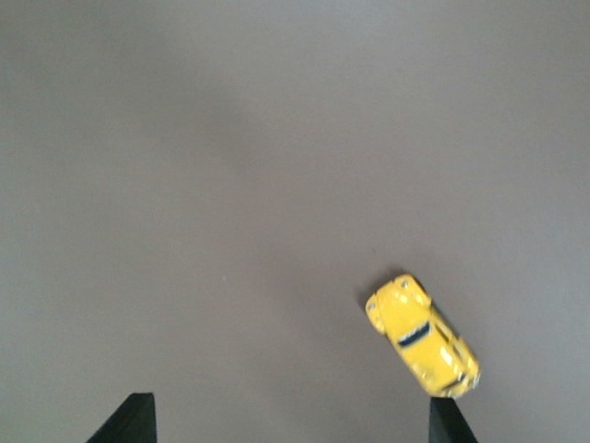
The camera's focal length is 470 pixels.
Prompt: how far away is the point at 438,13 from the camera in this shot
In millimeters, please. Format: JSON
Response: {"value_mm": 325}

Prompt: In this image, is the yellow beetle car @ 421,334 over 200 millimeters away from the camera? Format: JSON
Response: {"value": true}

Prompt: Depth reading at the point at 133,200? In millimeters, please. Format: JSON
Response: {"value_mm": 389}

